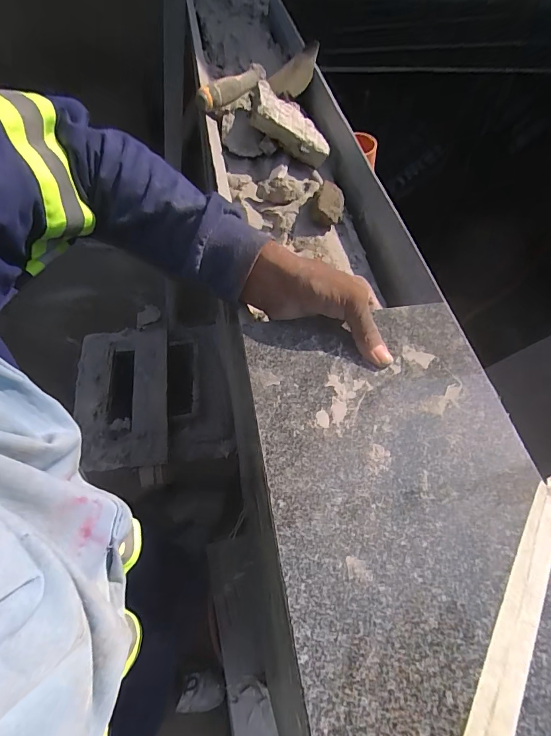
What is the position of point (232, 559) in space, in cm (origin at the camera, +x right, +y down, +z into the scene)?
(-13.6, 61.1, 122.3)

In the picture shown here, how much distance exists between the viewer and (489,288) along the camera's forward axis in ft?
5.814

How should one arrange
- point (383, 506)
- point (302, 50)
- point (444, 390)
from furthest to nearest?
point (302, 50), point (444, 390), point (383, 506)

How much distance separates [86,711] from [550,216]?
1.968 m

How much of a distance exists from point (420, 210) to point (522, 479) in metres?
1.429

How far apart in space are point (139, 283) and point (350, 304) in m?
1.636

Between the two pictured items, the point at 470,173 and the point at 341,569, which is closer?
the point at 341,569

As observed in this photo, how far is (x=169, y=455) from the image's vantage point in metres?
1.154

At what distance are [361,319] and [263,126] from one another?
0.368m

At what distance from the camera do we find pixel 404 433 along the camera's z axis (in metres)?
0.303

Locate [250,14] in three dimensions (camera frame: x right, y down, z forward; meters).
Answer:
(-0.058, -0.796, 0.866)

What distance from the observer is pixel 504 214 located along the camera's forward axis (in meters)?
1.558

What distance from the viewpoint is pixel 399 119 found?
1156mm

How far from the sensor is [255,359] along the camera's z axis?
332 mm

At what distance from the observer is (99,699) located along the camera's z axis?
218 mm

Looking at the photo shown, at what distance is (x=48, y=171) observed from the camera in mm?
300

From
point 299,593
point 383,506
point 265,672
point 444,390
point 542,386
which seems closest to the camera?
point 299,593

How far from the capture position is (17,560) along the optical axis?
15.8cm

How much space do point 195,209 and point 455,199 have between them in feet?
4.790

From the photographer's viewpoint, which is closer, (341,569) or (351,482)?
(341,569)

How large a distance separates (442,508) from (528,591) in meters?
0.068

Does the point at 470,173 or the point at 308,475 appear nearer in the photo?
the point at 308,475

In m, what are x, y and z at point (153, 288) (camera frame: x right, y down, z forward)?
(-0.559, -0.365, 1.757)
